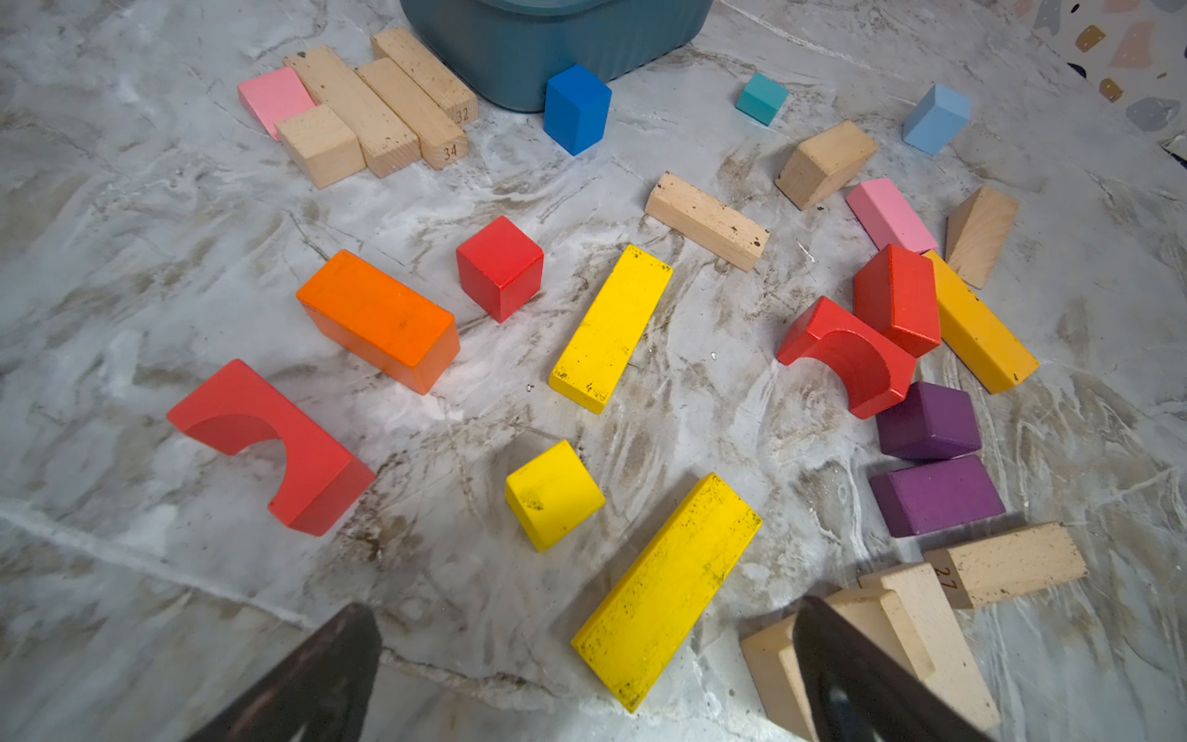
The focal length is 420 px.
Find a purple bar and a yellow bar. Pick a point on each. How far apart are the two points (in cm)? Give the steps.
Purple bar: at (937, 496), depth ≈ 20.0 cm
Yellow bar: at (632, 635), depth ≈ 15.2 cm
Offset across the image ≈ 15.6 cm
Depth offset = 20.0 − 15.2 = 4.8 cm
Total distance = √(offset across the image² + depth offset²) = √(15.6² + 4.8²) = 16.3 cm
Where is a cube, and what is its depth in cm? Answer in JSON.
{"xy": [501, 258], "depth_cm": 18.8}
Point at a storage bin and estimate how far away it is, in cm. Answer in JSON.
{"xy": [504, 42], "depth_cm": 22.5}
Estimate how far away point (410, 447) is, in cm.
17.8
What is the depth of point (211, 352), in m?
0.178
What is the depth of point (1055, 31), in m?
0.502
